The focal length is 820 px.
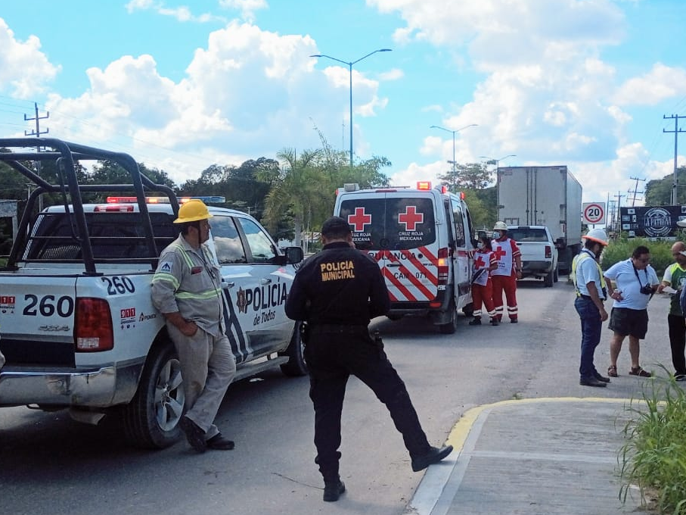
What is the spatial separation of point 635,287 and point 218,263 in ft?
15.4

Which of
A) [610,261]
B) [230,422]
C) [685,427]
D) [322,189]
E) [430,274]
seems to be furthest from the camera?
[322,189]

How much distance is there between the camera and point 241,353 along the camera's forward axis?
734cm

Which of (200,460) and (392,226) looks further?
(392,226)

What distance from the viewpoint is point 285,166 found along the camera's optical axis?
38.5 m

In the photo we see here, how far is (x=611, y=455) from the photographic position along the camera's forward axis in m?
5.57

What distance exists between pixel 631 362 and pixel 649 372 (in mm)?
847

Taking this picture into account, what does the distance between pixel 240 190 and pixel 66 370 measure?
6017 cm

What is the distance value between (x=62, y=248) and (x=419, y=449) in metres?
4.07

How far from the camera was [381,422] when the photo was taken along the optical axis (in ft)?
23.2

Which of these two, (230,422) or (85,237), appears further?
(230,422)

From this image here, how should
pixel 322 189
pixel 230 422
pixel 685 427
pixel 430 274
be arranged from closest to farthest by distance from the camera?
1. pixel 685 427
2. pixel 230 422
3. pixel 430 274
4. pixel 322 189

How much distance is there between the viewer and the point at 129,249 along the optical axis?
24.6ft

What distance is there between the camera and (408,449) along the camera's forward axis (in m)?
5.25

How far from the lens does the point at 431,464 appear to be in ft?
17.5

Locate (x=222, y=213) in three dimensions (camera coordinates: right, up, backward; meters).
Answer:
(-1.14, 0.42, -7.85)

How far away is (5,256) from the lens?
26.4ft

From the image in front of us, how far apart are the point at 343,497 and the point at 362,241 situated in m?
7.72

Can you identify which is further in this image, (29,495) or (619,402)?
(619,402)

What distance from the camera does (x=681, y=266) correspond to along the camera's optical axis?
9.15 metres

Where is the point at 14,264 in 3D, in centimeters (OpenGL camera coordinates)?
(-296, -6, -749)

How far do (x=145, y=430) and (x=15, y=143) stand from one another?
7.13 ft

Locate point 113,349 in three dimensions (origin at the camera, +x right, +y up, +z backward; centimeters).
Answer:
(-150, -60, -541)
